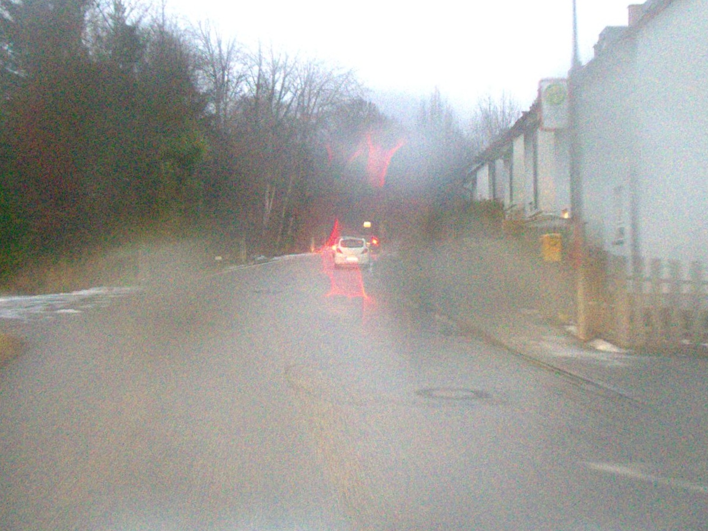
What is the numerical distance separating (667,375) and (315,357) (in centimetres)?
431

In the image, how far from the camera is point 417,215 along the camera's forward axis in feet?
106

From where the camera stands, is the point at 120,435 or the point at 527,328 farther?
the point at 527,328

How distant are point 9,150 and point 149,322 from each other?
10814 mm

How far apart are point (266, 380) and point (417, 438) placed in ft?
10.8

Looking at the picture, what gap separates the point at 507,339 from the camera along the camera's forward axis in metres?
14.7

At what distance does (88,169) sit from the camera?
86.1 ft

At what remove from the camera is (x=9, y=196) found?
2483cm

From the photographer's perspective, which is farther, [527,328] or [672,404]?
[527,328]

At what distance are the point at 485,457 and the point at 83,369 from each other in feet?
17.8

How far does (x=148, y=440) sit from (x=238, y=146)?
43018mm

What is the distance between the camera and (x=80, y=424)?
24.6 feet

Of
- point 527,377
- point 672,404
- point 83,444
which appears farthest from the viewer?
point 527,377

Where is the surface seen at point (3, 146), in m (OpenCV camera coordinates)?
(-9.27, -2.98, 24.50)

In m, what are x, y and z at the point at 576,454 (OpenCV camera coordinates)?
(1.61, 1.30, 7.08)

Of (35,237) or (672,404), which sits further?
(35,237)

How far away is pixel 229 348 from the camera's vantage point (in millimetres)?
13231

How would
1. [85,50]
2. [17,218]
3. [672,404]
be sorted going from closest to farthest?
[672,404]
[17,218]
[85,50]

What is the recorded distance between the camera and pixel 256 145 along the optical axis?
163ft

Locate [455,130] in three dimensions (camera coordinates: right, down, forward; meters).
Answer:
(6.10, -7.79, 57.90)

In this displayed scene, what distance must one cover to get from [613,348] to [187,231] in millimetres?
32337

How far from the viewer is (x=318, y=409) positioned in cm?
866

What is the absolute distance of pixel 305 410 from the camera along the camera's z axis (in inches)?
328
